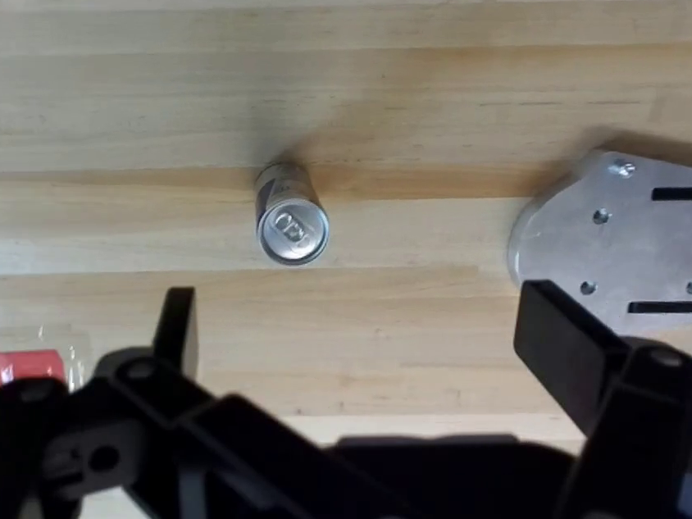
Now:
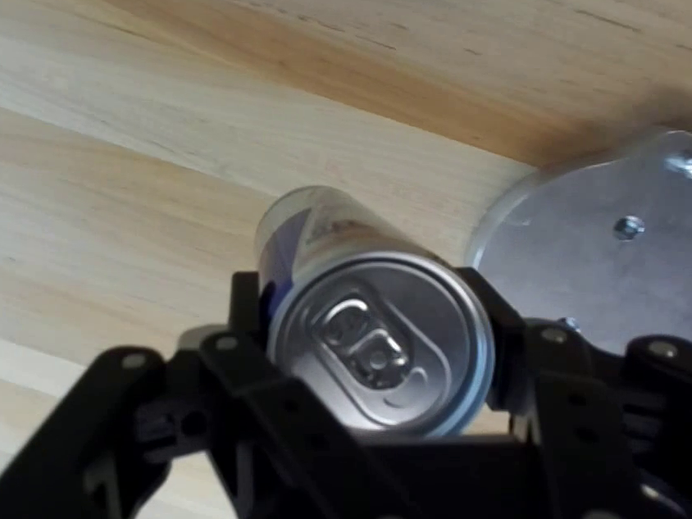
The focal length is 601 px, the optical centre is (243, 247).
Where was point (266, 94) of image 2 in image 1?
[349, 210]
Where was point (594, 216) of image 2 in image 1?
[578, 216]
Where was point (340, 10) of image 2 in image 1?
[379, 149]
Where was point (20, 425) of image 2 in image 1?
hidden
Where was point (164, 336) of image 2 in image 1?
[326, 379]
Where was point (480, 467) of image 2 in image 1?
on the gripper
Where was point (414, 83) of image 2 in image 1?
[437, 174]
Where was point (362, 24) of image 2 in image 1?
[395, 152]
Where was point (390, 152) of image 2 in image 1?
[437, 218]
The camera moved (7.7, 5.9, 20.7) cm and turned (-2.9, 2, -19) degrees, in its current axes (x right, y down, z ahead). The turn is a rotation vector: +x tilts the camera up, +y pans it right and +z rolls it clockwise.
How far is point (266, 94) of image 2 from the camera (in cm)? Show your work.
In image 1: (349, 210)
Lens distortion: small
Corrected for the turn = (349, 210) rotated by (2.9, -2, 19) degrees = (339, 213)
Disparity in y = 213 - 94 = 119 px
Pixels from centre = 213 - 247 = -34 px
Depth = (focal length * move down - pixels from centre * move ahead) / disparity = (601 * 5.9 - (-34) * 20.7) / 119 = (3545.9 - (-703.8)) / 119 = 4249.7 / 119 = 35.7 cm
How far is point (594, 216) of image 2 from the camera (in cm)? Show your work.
In image 1: (578, 216)
Lens distortion: small
Corrected for the turn = (578, 216) rotated by (2.9, -2, 19) degrees = (548, 292)
Disparity in y = 292 - 216 = 76 px
Pixels from centre = 292 - 247 = 45 px
Depth = (focal length * move down - pixels from centre * move ahead) / disparity = (601 * 5.9 - 45 * 20.7) / 76 = (3545.9 - 931.5) / 76 = 2614.4 / 76 = 34.4 cm
